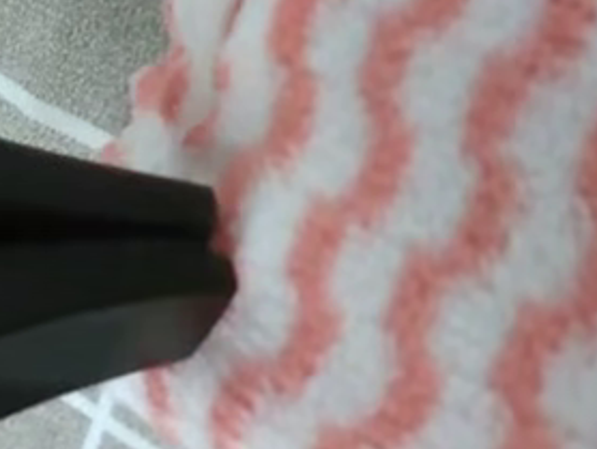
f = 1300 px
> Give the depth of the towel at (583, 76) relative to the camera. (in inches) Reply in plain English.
It's about 5.6 in away.
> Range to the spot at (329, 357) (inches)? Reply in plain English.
About 6.0 in from the camera.
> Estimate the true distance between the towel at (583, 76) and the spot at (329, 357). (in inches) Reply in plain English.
It comes to 1.7 in.
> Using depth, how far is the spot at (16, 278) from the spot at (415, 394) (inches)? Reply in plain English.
2.0 in
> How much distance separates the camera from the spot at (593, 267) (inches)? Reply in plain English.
I'd estimate 5.6 in.
